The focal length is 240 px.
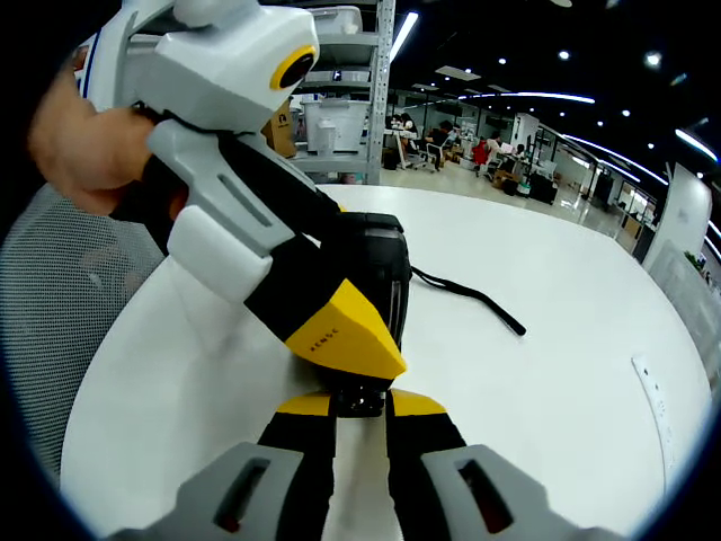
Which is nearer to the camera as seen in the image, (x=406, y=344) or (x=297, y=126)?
(x=406, y=344)

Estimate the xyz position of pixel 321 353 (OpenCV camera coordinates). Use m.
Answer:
(-0.014, 0.025, 0.077)

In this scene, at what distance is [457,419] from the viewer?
120mm

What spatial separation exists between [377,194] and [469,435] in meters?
0.405

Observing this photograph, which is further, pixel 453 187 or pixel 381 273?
pixel 453 187

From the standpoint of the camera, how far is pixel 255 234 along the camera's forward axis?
62 millimetres

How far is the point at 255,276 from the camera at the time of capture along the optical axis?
0.063 metres

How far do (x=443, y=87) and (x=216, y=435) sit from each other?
7.051 m

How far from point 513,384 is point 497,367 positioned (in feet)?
0.062

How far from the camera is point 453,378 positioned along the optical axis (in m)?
0.144

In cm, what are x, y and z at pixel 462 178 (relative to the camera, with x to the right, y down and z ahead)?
(191.8, -193.6, 405.3)

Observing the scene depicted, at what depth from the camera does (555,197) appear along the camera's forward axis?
3.860 meters

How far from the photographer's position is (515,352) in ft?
0.526

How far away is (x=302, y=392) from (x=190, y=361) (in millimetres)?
91

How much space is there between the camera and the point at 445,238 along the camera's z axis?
0.995 feet

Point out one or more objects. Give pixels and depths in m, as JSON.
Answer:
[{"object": "case", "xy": [372, 264], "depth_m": 0.103}]

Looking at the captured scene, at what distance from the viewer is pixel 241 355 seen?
147 mm

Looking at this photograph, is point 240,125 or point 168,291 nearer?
point 240,125
